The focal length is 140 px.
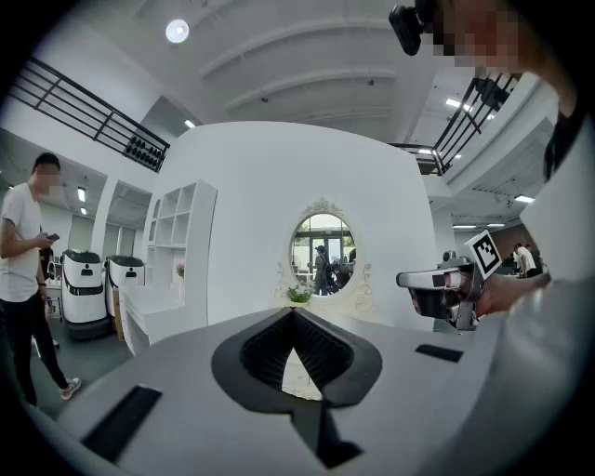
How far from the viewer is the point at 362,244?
86.7cm

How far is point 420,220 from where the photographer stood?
2.533 feet

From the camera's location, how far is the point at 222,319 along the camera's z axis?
3.635 feet

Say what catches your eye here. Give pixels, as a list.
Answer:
- mirror (322, 250)

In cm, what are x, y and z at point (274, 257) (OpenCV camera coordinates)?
(-15.9, 15.0, 104.5)

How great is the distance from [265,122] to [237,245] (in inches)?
57.85

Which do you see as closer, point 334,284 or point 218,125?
point 334,284

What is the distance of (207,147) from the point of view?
63.74 inches

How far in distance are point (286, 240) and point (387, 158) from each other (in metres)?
1.027

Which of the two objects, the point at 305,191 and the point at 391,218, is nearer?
the point at 391,218

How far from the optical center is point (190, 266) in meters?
1.045

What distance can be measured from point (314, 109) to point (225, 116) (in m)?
3.029

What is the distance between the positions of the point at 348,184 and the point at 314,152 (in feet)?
1.389

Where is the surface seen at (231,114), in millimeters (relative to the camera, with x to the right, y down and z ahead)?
(-2162, -4129, 3535)

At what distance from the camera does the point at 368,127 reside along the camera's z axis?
151.39 inches

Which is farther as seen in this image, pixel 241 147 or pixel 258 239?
pixel 241 147

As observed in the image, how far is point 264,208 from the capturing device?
1.142 metres

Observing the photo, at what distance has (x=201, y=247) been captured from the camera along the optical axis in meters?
1.174
